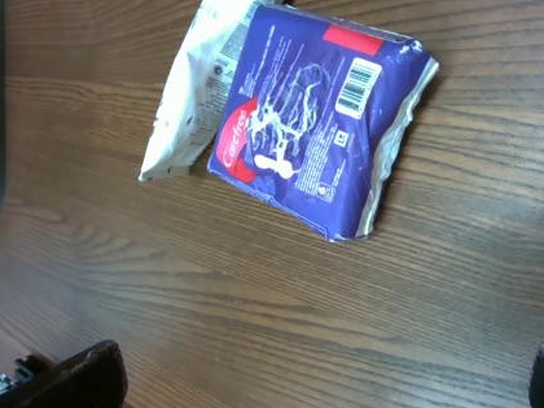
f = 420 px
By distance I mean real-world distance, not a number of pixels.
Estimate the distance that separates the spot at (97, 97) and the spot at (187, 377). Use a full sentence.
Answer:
The spot at (97, 97) and the spot at (187, 377) are 0.317 m apart.
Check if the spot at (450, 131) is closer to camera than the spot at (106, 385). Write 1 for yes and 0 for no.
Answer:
0
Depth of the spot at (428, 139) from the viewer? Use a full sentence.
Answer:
The range from the camera to the spot at (428, 139) is 0.273 m.
